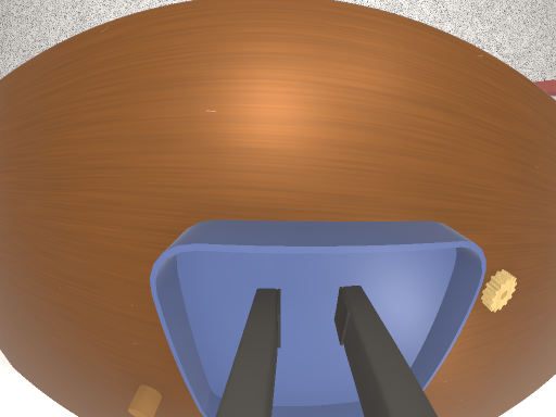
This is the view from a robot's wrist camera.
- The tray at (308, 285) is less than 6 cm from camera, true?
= no
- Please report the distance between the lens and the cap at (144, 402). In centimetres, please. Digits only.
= 12.2
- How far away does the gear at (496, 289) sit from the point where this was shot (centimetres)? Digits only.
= 9.5
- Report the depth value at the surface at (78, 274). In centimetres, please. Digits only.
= 10.8
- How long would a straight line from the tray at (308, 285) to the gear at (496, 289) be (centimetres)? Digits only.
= 11.9
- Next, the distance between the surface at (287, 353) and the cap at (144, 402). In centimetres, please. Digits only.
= 13.2
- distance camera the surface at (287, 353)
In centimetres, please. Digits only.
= 11.2
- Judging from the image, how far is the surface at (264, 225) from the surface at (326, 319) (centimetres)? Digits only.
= 5.7
